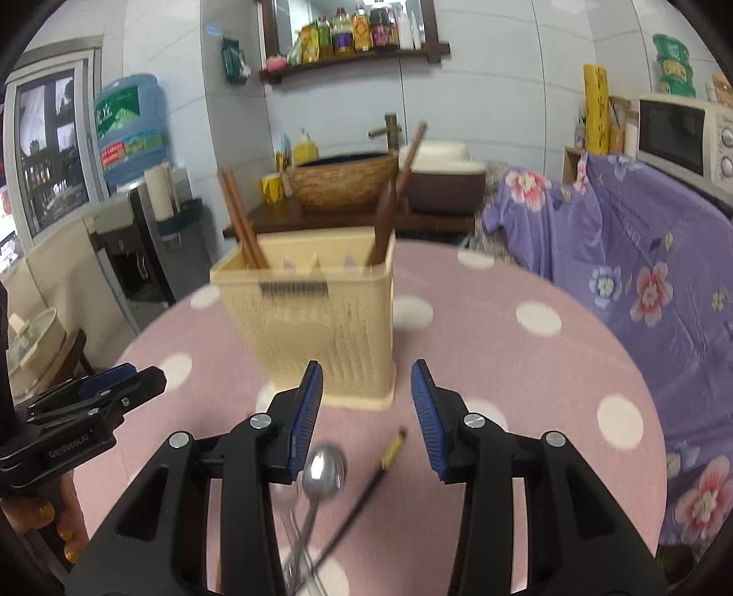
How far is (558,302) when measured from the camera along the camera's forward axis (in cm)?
36.4

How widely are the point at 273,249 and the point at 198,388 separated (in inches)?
8.27

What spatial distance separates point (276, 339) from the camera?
0.229 meters

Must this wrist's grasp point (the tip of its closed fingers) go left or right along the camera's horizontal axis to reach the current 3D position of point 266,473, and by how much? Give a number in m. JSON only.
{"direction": "left", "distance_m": 0.028}

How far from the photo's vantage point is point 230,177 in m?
0.228

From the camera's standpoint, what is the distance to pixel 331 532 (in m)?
0.163

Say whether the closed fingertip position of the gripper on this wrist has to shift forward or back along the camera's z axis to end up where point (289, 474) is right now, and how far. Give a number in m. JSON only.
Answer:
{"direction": "back", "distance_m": 0.067}

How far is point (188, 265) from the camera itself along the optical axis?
0.890m

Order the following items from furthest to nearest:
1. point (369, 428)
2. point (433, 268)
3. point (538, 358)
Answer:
point (433, 268)
point (538, 358)
point (369, 428)

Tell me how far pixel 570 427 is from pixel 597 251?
0.708 m

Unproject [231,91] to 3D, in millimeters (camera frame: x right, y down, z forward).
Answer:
(-503, -763, 751)

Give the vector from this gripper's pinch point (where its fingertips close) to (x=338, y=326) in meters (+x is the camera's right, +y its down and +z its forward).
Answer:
(-0.022, -0.014, 0.078)

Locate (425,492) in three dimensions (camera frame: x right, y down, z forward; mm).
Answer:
(48, 161, 188)

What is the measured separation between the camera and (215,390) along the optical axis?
29.7cm

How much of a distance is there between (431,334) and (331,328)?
177mm

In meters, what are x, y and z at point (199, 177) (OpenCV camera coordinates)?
(-0.603, -0.428, 0.818)

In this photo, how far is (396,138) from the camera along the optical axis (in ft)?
3.109

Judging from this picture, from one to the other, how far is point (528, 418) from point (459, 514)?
11.8 cm

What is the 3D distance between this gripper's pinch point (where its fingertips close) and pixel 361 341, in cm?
8.5

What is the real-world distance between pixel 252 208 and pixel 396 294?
0.844 metres

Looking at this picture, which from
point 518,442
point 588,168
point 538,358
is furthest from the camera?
point 588,168

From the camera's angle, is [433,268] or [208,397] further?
[433,268]

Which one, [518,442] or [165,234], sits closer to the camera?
[518,442]

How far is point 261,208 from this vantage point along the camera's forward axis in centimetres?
100.4

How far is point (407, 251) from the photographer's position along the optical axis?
0.543 meters

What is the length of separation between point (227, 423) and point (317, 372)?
22.2 centimetres

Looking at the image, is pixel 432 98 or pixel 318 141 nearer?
pixel 432 98
